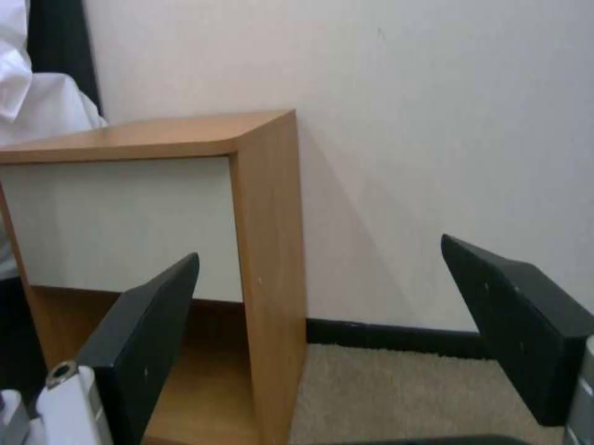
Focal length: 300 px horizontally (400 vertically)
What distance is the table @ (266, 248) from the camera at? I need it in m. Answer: About 0.458 metres
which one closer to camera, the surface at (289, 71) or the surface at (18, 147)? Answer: The surface at (18, 147)
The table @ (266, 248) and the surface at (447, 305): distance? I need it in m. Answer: About 0.468 metres
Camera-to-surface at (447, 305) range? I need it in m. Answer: About 0.689 metres
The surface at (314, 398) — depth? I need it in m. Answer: About 0.649 metres
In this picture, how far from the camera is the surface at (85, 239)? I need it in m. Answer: About 0.429 metres
